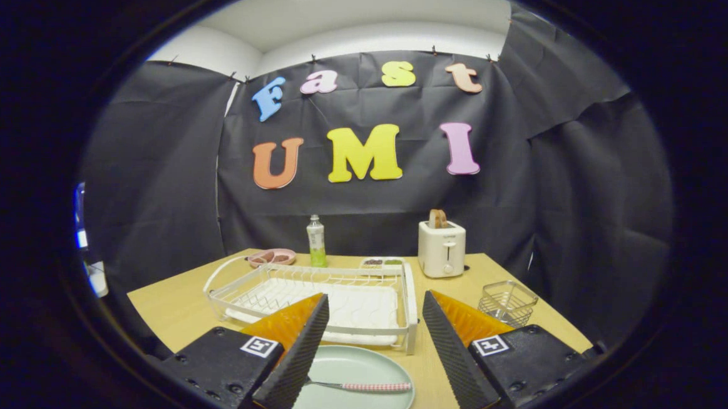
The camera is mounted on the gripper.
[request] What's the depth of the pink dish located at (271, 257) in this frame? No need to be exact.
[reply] 76cm
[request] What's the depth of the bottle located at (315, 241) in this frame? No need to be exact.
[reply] 69cm
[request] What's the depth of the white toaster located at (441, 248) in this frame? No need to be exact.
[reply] 54cm
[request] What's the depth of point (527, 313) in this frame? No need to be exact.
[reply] 19cm
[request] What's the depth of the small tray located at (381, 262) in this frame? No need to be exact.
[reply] 72cm
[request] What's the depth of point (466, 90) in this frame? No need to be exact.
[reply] 84cm
